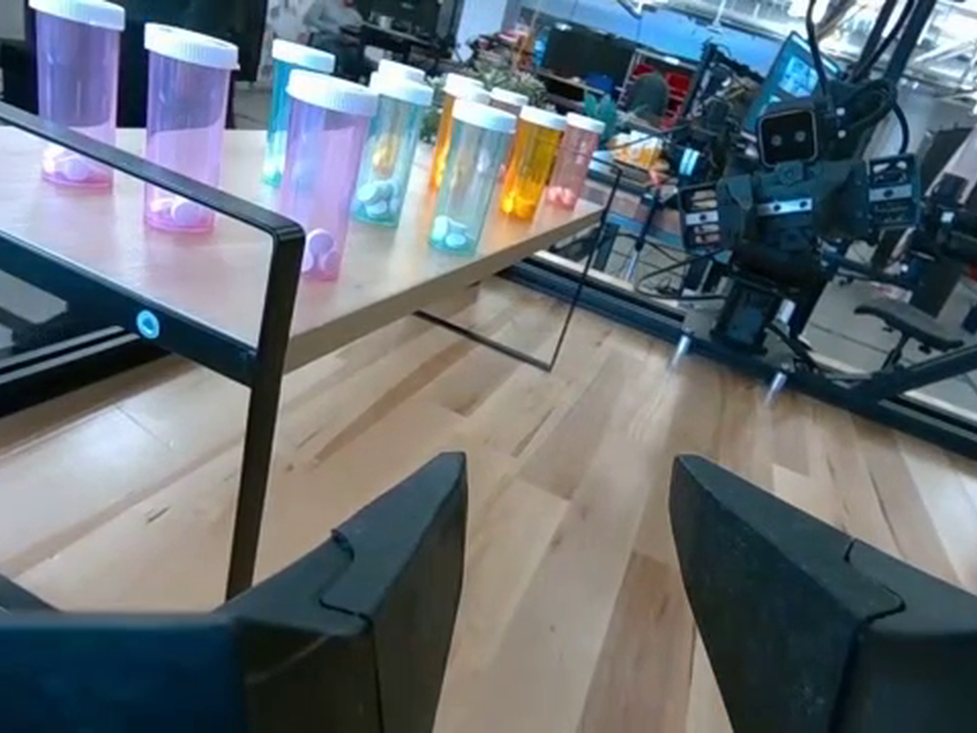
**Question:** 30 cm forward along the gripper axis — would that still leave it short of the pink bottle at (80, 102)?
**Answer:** Nope

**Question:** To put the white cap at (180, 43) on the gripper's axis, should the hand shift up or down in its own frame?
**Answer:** Shift up.

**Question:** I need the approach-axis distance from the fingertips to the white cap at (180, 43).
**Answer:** Roughly 12.0 cm.

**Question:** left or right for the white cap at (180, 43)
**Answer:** My answer: left.

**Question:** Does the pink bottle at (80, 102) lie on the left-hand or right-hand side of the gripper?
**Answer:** Left!

